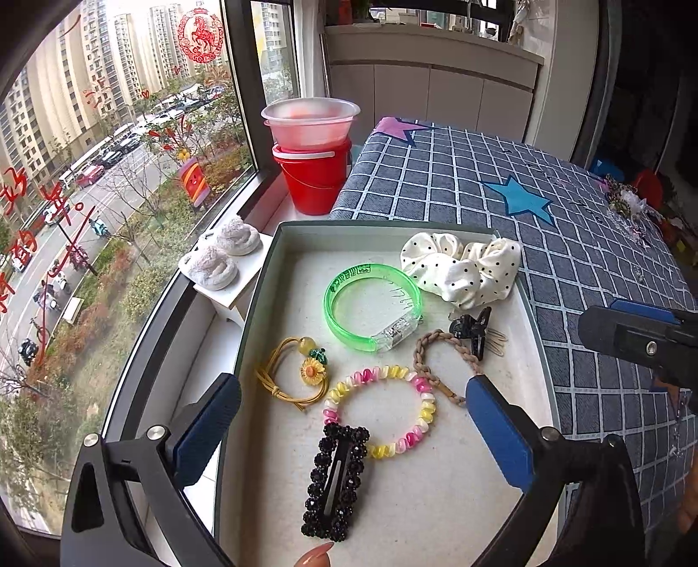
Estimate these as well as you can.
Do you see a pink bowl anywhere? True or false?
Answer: True
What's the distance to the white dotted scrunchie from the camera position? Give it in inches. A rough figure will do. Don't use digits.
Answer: Seven inches
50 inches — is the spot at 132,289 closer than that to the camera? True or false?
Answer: True
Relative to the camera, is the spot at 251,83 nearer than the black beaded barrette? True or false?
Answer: False
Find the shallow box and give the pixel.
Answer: 279,244
